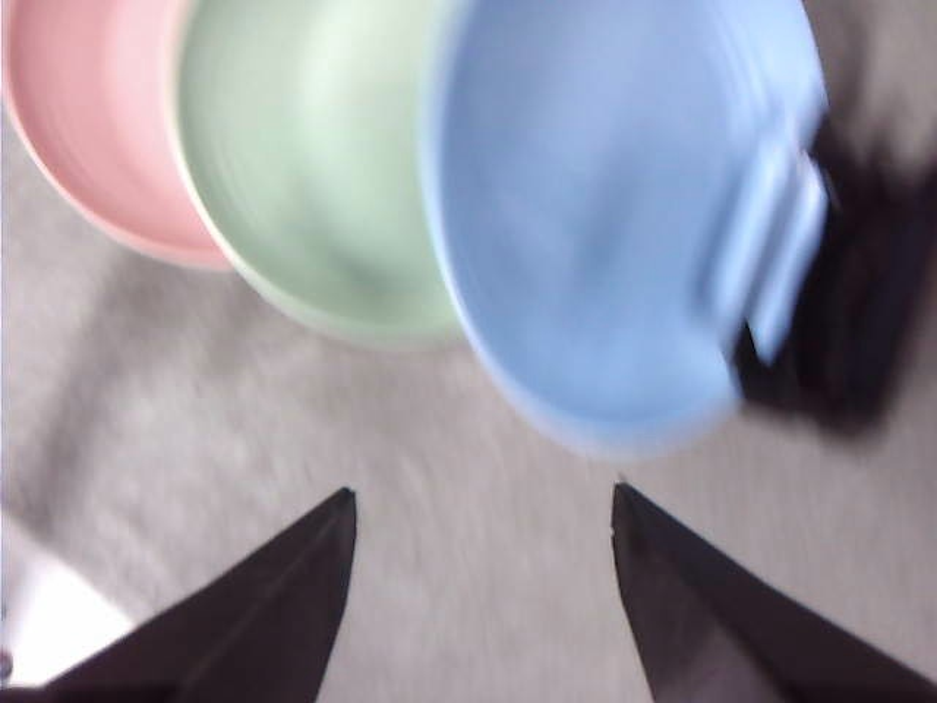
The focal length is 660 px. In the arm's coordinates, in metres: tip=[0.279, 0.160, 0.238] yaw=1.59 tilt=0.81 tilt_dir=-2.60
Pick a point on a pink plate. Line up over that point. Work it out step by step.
Pink plate: at (82, 59)
Going straight down, the gripper lands at: (688, 541)
Offset right in the image ≈ -0.281 m
Offset up in the image ≈ 0.254 m
Image right, in the arm's axes = (cos(yaw), sin(yaw)) = (cos(1.59), sin(1.59)) = (-0.019, 1.000)
Image up, in the arm's axes = (-sin(yaw), cos(yaw)) = (-1.000, -0.019)
Move = offset right * image right + offset up * image up = -0.281 * (-0.019, 1.000) + 0.254 * (-1.000, -0.019) = (-0.249, -0.286) m
Goal = tip + move = (0.279, 0.160) + (-0.249, -0.286) = (0.030, -0.126) m
Distance to move = sqrt((-0.249)^2 + (-0.286)^2) = 0.379 m
Lined up before moving (within 0.02 m)? 0.379 >= 0.02, so no
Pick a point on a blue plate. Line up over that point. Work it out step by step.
Blue plate: at (625, 196)
Going straight down, the gripper lands at: (688, 541)
Offset right in the image ≈ 0.001 m
Offset up in the image ≈ 0.129 m
Image right, in the arm's axes = (cos(yaw), sin(yaw)) = (cos(1.59), sin(1.59)) = (-0.019, 1.000)
Image up, in the arm's axes = (-sin(yaw), cos(yaw)) = (-1.000, -0.019)
Move = offset right * image right + offset up * image up = 0.001 * (-0.019, 1.000) + 0.129 * (-1.000, -0.019) = (-0.129, -0.001) m
Goal = tip + move = (0.279, 0.160) + (-0.129, -0.001) = (0.150, 0.159) m
Distance to move = sqrt((-0.129)^2 + (-0.001)^2) = 0.129 m
Lined up before moving (within 0.02 m)? 0.129 >= 0.02, so no
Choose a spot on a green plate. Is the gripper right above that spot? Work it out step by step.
Green plate: at (295, 98)
Going straight down, the gripper lands at: (688, 541)
Offset right in the image ≈ -0.145 m
Offset up in the image ≈ 0.200 m
Image right, in the arm's axes = (cos(yaw), sin(yaw)) = (cos(1.59), sin(1.59)) = (-0.019, 1.000)
Image up, in the arm's axes = (-sin(yaw), cos(yaw)) = (-1.000, -0.019)
Move = offset right * image right + offset up * image up = -0.145 * (-0.019, 1.000) + 0.200 * (-1.000, -0.019) = (-0.197, -0.149) m
Goal = tip + move = (0.279, 0.160) + (-0.197, -0.149) = (0.082, 0.011) m
Distance to move = sqrt((-0.197)^2 + (-0.149)^2) = 0.247 m
Lined up (within 0.02 m)? 0.247 >= 0.02, so no
